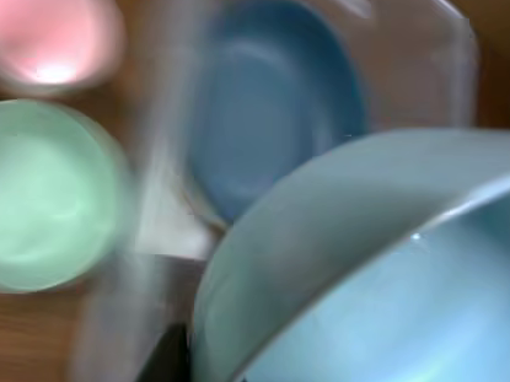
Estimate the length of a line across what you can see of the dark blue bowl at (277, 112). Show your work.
True size ≈ 15.8 cm
Edges: (189, 139), (338, 40)
Size in pixels = sqrt((338 - 189)^2 + (139 - 40)^2) = 179 px
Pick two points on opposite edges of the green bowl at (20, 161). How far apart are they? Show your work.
True size ≈ 13.1 cm
Edges: (21, 100), (26, 291)
Size in pixels = sqrt((26 - 21)^2 + (291 - 100)^2) = 191 px
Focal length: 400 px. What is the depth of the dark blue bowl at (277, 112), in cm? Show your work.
Distance = focal length * true size / size in pixels = 400 * 15.8 / 179 = 35.3 cm
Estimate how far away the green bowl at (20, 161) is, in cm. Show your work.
Distance = focal length * true size / size in pixels = 400 * 13.1 / 191 = 27.4 cm
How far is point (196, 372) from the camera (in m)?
0.074
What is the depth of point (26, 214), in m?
0.287
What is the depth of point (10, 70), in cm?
22.1
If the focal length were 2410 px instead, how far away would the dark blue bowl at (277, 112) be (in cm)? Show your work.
Distance = focal length * true size / size in pixels = 2410 * 15.8 / 179 = 212.7 cm
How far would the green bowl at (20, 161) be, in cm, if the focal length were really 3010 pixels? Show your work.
Distance = focal length * true size / size in pixels = 3010 * 13.1 / 191 = 206.4 cm
